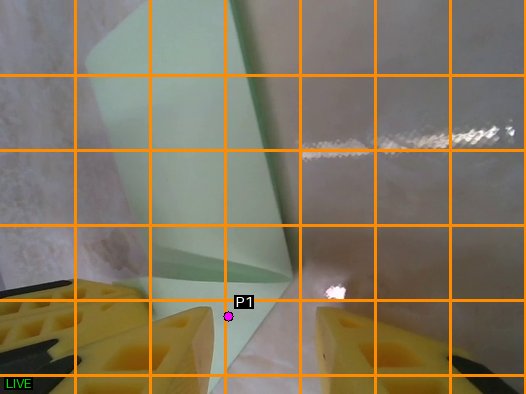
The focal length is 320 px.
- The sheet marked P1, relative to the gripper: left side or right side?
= left
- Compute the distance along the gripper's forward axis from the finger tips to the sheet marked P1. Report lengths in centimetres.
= 3.1
